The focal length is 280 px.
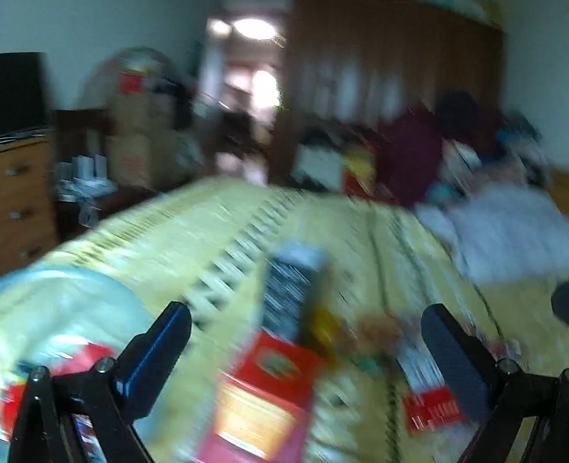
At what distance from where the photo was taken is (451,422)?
287 mm

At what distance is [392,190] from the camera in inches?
64.22

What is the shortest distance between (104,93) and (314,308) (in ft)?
6.189

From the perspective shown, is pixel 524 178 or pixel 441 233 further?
pixel 524 178

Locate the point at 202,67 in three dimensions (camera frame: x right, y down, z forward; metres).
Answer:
(-0.721, -1.393, 1.983)

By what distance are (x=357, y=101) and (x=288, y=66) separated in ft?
2.040

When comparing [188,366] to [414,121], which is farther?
[414,121]

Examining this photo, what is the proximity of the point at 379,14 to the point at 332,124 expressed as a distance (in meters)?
1.108

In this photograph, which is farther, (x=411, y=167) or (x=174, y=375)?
(x=411, y=167)

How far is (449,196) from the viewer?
1533 mm

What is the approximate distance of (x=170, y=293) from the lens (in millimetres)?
516

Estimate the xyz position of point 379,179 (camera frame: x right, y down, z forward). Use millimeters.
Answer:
(600, -330, 1651)

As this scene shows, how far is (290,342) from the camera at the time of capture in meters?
0.396

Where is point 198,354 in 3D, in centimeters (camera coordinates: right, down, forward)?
(-13.8, 19.3, 39.0)

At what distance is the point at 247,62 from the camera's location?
2347 millimetres

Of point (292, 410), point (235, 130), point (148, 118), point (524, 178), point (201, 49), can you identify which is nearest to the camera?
point (292, 410)

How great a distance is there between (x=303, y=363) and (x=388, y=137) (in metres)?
1.667

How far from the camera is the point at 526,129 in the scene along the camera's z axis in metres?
1.158

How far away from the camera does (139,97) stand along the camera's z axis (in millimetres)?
1377

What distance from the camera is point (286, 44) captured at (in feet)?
6.116

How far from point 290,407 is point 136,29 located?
2.340 m

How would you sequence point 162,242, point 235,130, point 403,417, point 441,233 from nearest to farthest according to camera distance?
point 403,417 < point 162,242 < point 441,233 < point 235,130

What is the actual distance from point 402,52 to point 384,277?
1.956 metres
